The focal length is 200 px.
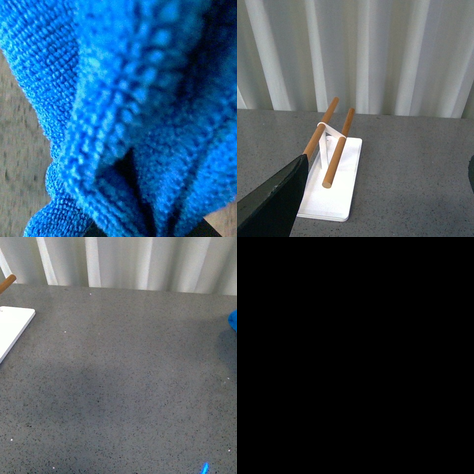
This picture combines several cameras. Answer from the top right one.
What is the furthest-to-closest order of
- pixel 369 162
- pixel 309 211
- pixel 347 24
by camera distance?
pixel 347 24 > pixel 369 162 > pixel 309 211

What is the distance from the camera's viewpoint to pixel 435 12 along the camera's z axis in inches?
20.09

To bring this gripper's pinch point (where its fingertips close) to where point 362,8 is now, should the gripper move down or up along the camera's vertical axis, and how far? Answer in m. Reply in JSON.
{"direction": "up", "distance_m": 0.311}

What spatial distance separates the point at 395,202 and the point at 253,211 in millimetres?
374

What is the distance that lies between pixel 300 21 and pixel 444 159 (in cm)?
55.6

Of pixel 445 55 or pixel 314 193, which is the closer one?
pixel 314 193

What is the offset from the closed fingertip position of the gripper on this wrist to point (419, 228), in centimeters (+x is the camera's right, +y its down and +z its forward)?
(9.9, 17.6, 24.2)

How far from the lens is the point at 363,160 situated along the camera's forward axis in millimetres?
500

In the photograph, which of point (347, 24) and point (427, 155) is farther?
point (347, 24)

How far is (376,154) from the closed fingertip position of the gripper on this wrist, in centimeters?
42.8

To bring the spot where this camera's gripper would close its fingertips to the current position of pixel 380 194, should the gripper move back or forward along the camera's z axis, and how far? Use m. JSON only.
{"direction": "forward", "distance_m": 0.307}

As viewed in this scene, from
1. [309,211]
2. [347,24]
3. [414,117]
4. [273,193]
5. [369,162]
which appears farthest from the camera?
[414,117]

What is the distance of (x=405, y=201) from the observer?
1.287ft

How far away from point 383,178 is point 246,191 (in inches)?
11.56

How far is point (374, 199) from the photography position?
399 millimetres

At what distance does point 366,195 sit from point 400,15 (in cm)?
47.4

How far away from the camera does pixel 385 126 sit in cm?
63.7

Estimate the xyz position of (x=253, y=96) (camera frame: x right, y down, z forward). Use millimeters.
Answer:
(-366, -80, 730)

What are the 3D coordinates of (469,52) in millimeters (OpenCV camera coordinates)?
(334, -193, 552)

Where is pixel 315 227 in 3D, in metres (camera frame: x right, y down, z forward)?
(-0.070, 0.194, 0.350)

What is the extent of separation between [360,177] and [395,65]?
14.48 inches

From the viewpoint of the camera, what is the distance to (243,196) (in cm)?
41.2

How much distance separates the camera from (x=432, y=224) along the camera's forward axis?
1.142 ft

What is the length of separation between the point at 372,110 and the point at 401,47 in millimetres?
230

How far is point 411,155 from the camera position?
515mm

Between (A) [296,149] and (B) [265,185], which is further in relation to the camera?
(A) [296,149]

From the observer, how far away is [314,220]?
0.362 meters
